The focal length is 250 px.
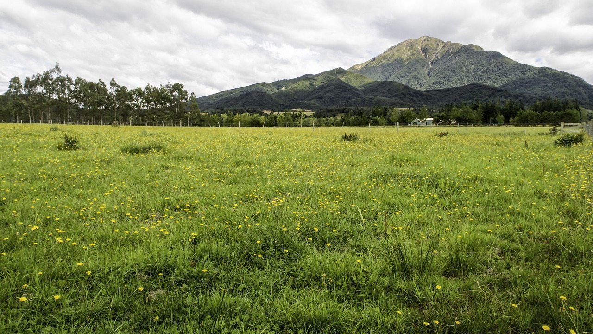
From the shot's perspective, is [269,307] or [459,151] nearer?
[269,307]

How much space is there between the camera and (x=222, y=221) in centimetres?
430

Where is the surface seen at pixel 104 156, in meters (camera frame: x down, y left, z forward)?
(-0.43, 7.98, 10.19)

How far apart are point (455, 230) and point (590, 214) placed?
262 cm

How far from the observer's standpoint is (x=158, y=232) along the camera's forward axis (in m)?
3.82

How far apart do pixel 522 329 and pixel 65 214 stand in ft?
21.3

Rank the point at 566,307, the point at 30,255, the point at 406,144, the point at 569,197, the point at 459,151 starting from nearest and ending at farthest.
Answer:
the point at 566,307, the point at 30,255, the point at 569,197, the point at 459,151, the point at 406,144

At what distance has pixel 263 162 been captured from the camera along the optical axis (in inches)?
392

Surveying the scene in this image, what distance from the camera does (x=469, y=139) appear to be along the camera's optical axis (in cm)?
2055

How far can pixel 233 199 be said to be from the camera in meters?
5.50

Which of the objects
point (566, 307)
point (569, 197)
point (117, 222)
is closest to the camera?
point (566, 307)

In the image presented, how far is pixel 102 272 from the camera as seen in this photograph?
2850mm

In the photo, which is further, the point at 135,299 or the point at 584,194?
the point at 584,194

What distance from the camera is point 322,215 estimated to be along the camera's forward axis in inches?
186

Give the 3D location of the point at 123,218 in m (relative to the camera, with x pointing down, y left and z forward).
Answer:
(0.93, 3.14, 4.46)

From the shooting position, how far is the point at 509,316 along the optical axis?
2332mm

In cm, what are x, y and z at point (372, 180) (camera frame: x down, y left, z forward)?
(39, -223, 719)

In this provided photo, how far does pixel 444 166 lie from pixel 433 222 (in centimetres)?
483

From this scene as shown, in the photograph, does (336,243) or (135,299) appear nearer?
(135,299)

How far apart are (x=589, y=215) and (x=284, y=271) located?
18.4 feet

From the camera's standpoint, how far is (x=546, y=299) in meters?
2.49

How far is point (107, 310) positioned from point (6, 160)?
10324mm

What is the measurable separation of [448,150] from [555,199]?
8912 millimetres
